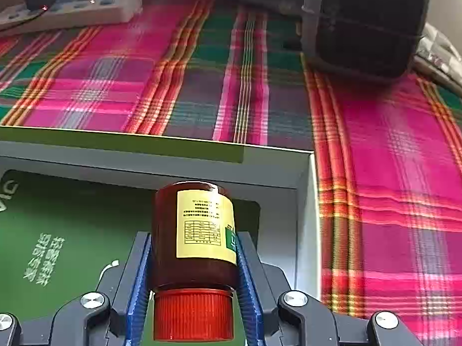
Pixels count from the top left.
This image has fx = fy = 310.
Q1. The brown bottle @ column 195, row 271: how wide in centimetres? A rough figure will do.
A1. 3 centimeters

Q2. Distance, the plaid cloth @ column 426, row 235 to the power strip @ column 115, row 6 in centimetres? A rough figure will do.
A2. 40 centimeters

